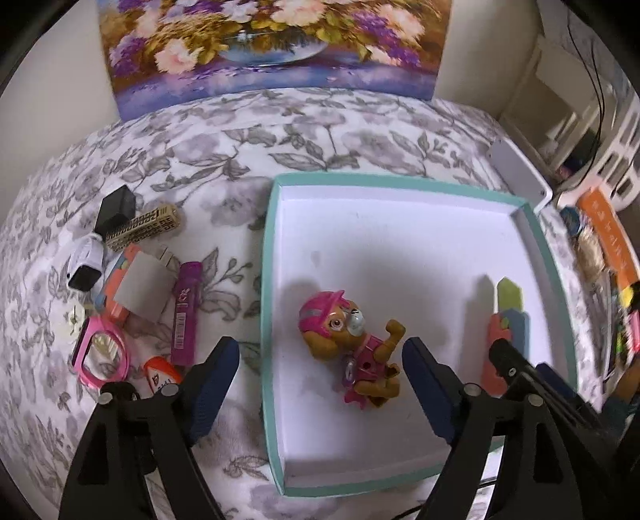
<question>Is the surface at (x=286, y=427) farther from the camera than the surface at (x=164, y=393), or is it the other way around?
[A] the surface at (x=286, y=427) [B] the surface at (x=164, y=393)</question>
<answer>A</answer>
<question>So how far is the surface at (x=311, y=395) from the surface at (x=262, y=104)?
[A] 0.531 m [B] 0.156 m [C] 0.234 m [D] 0.353 m</question>
<answer>D</answer>
<question>Please report the distance between the lens and the surface at (x=311, y=395).
[A] 0.146 m [B] 0.084 m</question>
<answer>A</answer>
<question>Estimate, in the real 3D scene, the distance from the surface at (x=278, y=249) to the surface at (x=286, y=427).
[A] 0.059 m [B] 0.188 m [C] 0.127 m [D] 0.087 m</question>
<answer>C</answer>
<question>Roughly how much farther back than the surface at (x=262, y=329) is the surface at (x=262, y=104)?
[A] 0.077 m [B] 0.143 m</question>
<answer>B</answer>
<question>how far away is the surface at (x=164, y=393) from the surface at (x=262, y=329)
[A] 0.074 m [B] 0.049 m</question>
<answer>A</answer>
<question>Given 0.3 m, is the surface at (x=278, y=249) nearer the camera than that?
[A] No [B] Yes</question>
<answer>B</answer>
